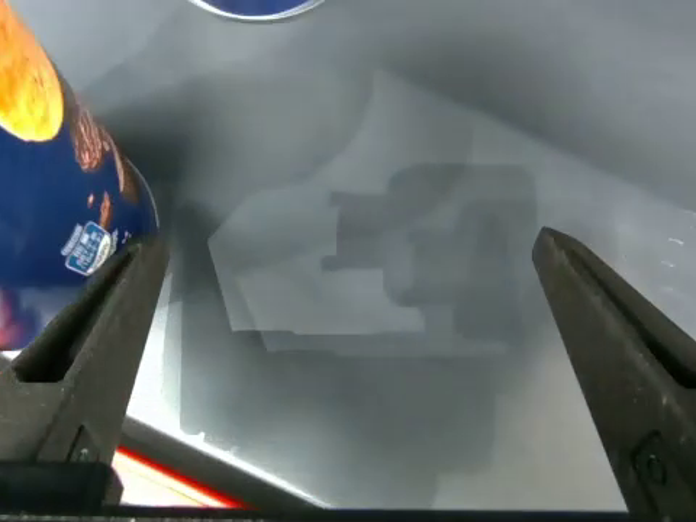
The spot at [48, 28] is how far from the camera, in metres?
The spot at [48, 28] sits about 0.157 metres away.
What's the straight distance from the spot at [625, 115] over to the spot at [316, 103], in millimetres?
Around 114 millimetres.
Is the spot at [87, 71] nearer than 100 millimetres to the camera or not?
nope
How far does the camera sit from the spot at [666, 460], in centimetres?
Depth: 7.9 centimetres.
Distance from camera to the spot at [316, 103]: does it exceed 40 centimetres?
nope
